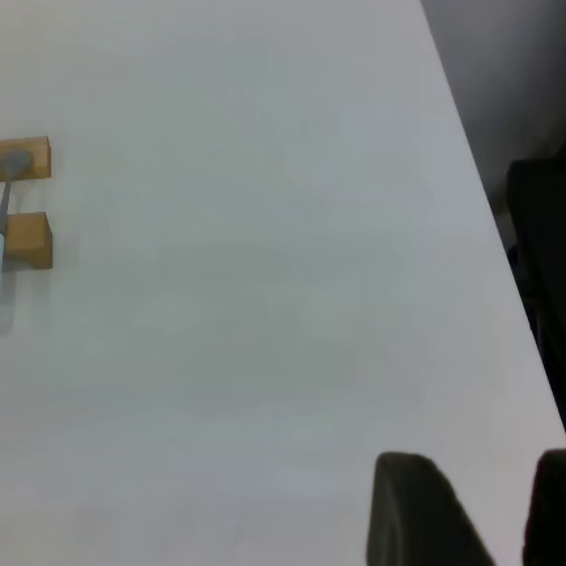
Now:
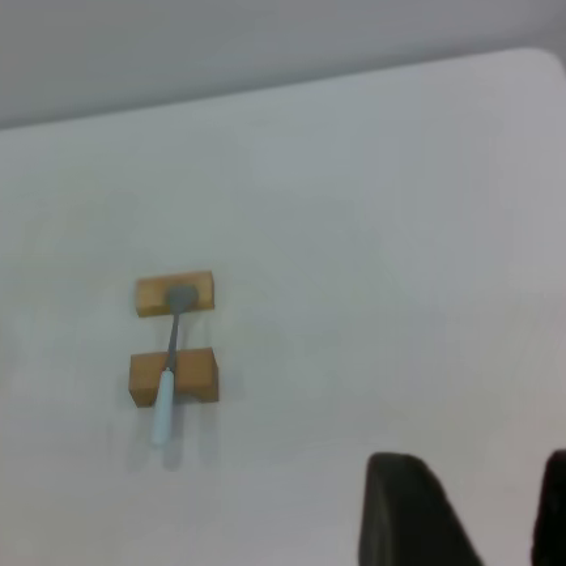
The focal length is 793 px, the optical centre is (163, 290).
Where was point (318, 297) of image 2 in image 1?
[156, 167]
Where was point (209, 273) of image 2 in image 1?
[46, 139]
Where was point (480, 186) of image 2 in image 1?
[316, 63]
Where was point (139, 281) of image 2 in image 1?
out of view
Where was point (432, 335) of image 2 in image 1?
[263, 204]
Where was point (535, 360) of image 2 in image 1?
[356, 228]
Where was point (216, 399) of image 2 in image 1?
[50, 265]
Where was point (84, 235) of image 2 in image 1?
out of view
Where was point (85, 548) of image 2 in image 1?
out of view
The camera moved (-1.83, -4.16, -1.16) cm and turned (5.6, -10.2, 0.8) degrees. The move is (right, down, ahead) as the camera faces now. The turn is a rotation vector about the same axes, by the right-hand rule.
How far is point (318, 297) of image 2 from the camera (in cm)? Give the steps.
Same point in image 1: (156, 167)
Lens distortion: small
Without the rotation = (156, 167) rotated by (-5.6, 10.2, -0.8) degrees = (297, 244)
Shift in y = 244 - 297 = -53 px
Pixels from centre = 244 - 290 = -46 px
Depth = (focal length × move down - pixels from centre × move ahead) / shift = (793 × (-4.16) - (-46) × (-1.16)) / (-53) = (-3298.88 - 53.36) / (-53) = -3352.24 / (-53) = 63.2 cm
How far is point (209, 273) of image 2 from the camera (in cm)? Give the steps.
Same point in image 1: (46, 139)
Lens distortion: small
Without the rotation = (46, 139) rotated by (-5.6, 10.2, -0.8) degrees = (187, 220)
Shift in y = 220 - 273 = -53 px
Pixels from centre = 220 - 290 = -70 px
Depth = (focal length × move down - pixels from centre × move ahead) / shift = (793 × (-4.16) - (-70) × (-1.16)) / (-53) = (-3298.88 - 81.2) / (-53) = -3380.08 / (-53) = 63.8 cm
